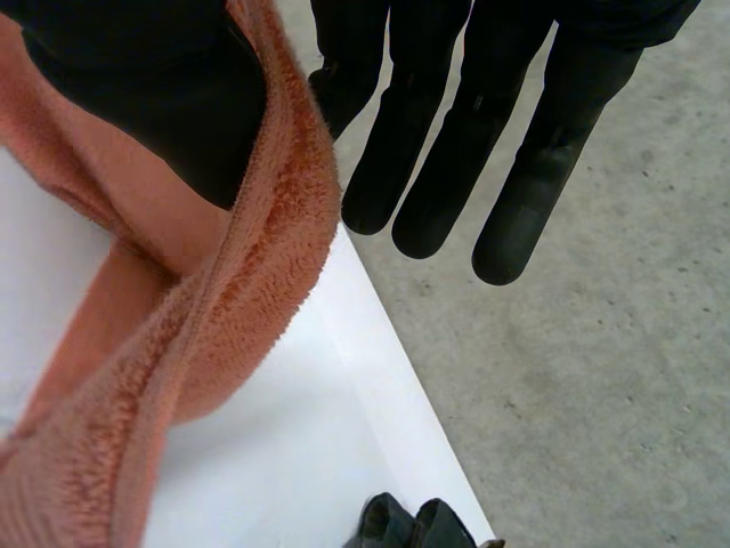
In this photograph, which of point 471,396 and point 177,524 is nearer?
point 177,524

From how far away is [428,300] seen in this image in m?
0.67

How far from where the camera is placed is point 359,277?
0.69 m

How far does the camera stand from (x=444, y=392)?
2.177ft

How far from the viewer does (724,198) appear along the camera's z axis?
50.1cm

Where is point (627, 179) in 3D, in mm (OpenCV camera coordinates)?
(326, -110, 544)

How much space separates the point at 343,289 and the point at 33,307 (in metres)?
0.39

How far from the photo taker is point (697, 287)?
51.5 cm

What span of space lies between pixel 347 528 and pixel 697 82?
23.92 inches

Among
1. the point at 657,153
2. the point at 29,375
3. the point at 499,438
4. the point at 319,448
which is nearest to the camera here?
the point at 29,375

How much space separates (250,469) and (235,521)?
4.0 centimetres

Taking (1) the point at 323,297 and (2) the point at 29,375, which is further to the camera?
(1) the point at 323,297

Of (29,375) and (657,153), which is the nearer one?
(29,375)

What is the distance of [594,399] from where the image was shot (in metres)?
0.57

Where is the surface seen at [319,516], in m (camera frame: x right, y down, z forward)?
(-0.035, 0.212, 0.385)

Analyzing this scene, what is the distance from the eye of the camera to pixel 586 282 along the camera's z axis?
57.0 cm

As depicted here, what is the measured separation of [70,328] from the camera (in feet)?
0.97

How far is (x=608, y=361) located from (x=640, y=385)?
0.143ft

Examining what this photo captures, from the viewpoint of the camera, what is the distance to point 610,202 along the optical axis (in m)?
0.55

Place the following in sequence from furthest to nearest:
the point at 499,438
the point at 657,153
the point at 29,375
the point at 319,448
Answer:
the point at 499,438 → the point at 657,153 → the point at 319,448 → the point at 29,375

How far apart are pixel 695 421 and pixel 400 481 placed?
35.1 centimetres

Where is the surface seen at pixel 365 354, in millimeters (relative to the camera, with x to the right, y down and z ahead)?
(6, 109, 586)

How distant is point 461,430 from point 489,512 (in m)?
0.12
